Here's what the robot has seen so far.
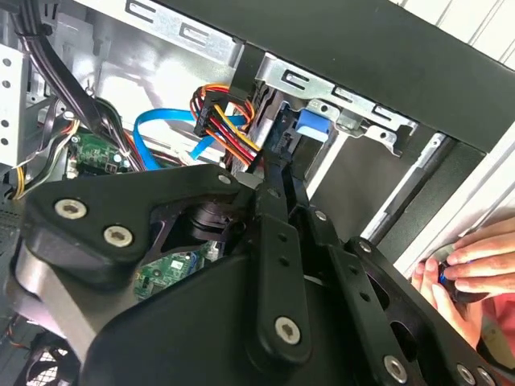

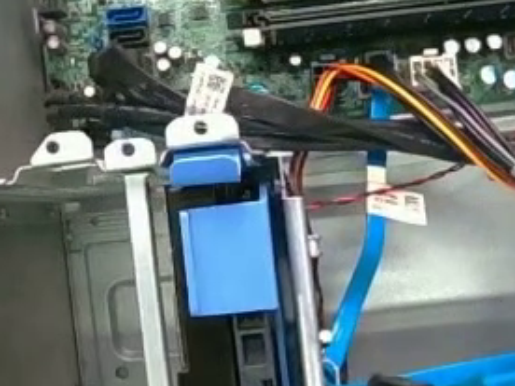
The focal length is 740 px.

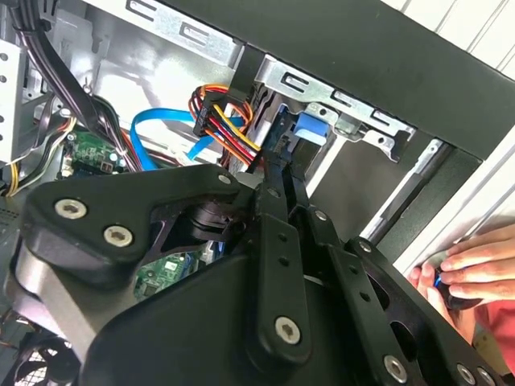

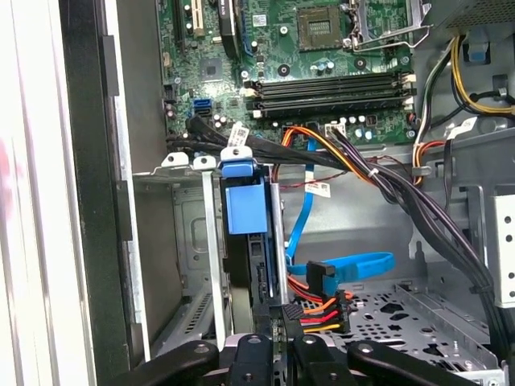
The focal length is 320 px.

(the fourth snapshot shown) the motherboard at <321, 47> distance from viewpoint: 31.3 cm
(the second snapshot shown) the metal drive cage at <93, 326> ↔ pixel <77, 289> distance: 1.9 cm
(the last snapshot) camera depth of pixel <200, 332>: 22.6 cm
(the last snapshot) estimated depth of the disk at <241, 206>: 17.7 cm
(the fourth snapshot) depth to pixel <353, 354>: 10.5 cm
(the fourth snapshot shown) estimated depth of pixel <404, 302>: 29.5 cm
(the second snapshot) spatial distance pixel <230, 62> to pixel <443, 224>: 12.0 cm
